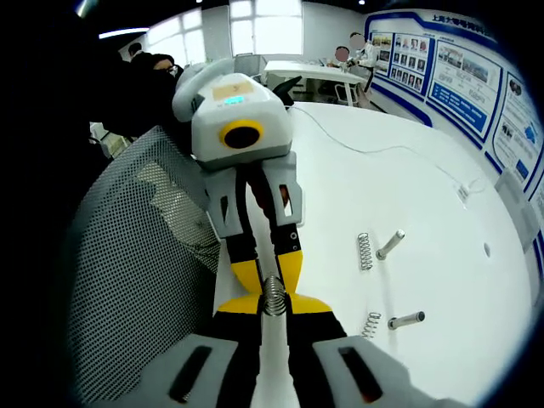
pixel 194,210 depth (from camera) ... 0.24 meters
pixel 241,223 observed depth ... 0.14 meters
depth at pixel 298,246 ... 0.14 meters
